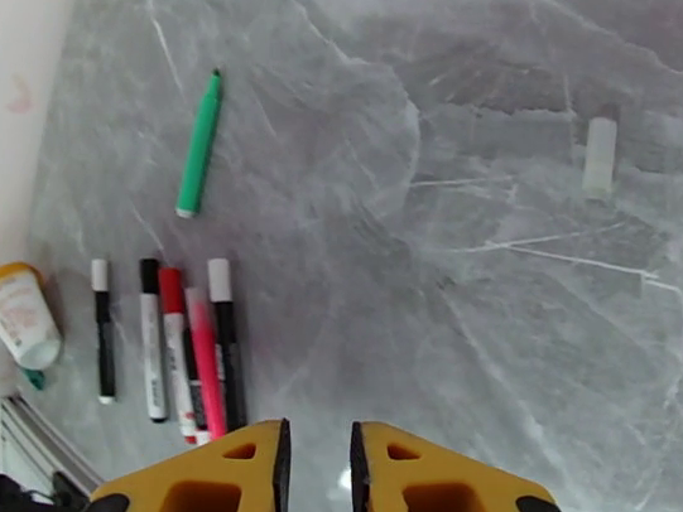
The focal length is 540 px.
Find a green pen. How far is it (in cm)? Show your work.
Position in the image: (200, 144)
Edge pixels: (185, 217), (216, 70)
Size in the image = sqrt((216 - 185)^2 + (217 - 70)^2) = 150 px
Physical size: about 12.2 cm
Distance from the camera = focal length * physical size / size in the image = 540 * 12.2 / 150 = 43.9 cm
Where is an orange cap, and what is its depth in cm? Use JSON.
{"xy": [8, 271], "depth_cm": 54.2}
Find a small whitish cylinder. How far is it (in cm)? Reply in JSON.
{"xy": [599, 155], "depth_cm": 24.0}
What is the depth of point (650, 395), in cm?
20.7
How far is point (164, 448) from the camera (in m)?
0.409
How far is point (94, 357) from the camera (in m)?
0.496
